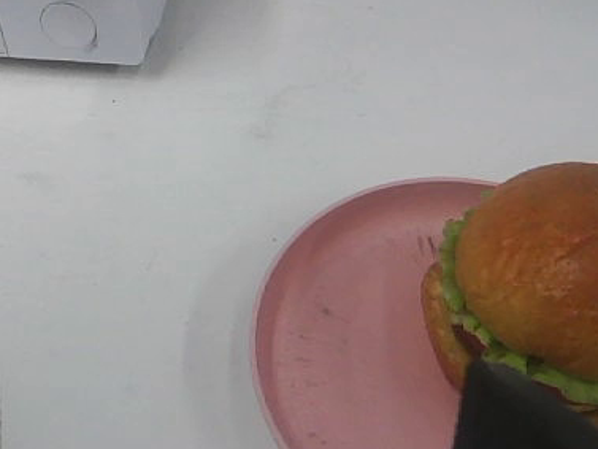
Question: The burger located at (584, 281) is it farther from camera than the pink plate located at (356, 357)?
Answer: No

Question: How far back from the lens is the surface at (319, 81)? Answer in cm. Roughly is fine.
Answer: About 54 centimeters

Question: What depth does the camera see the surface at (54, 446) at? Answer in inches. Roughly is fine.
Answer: About 15 inches

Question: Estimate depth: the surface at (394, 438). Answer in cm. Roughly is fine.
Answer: About 38 centimeters

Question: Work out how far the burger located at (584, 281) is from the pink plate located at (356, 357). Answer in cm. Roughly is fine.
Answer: About 12 centimeters

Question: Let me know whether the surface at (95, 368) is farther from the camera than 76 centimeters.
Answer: No

